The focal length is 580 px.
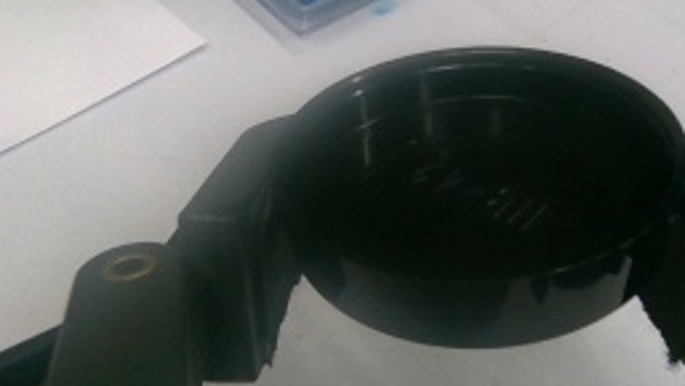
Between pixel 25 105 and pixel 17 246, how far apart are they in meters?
0.045

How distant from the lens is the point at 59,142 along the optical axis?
168mm

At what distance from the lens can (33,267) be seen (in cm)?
14.9

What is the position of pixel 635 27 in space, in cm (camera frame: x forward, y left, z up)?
(24.3, -13.2, 7.4)

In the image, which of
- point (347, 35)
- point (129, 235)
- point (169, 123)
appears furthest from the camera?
point (347, 35)

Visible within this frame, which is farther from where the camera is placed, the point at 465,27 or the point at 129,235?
the point at 465,27

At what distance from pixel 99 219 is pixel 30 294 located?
0.023 metres

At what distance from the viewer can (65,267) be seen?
0.150 m

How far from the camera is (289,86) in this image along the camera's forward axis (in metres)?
0.191

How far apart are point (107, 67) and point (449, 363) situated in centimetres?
13.3

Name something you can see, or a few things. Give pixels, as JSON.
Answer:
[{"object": "black round cap", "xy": [489, 174]}]

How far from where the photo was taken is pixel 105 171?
165mm

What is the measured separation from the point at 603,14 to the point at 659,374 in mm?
160

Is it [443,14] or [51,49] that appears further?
[443,14]

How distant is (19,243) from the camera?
15.1 centimetres

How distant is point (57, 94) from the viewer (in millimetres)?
176

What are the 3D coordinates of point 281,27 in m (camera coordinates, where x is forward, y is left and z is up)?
(0.205, 0.021, 0.059)

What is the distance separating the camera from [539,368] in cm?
15.2
